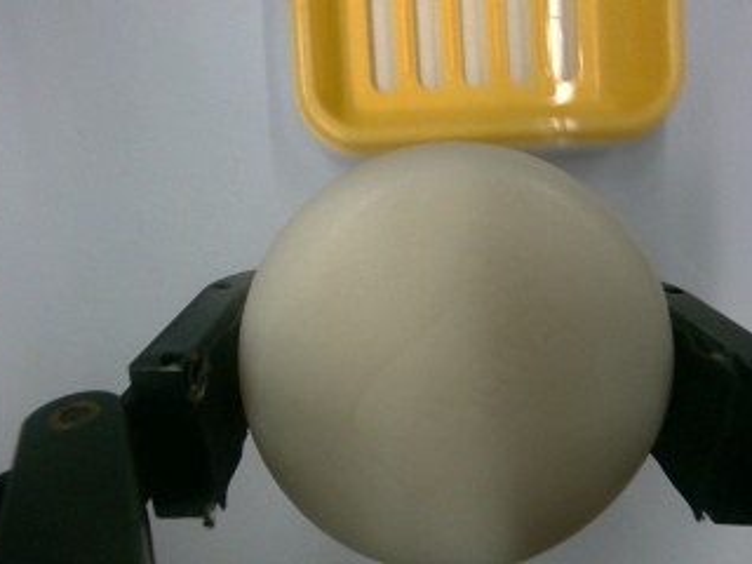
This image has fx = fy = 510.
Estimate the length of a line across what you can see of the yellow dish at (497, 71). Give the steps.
True span ≈ 12.7 cm
Edge pixels: (297, 76), (680, 76)
Span in pixels = 680 - 297 = 383 px
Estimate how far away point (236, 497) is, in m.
0.210
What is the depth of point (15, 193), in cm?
19.9
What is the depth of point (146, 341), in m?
0.204
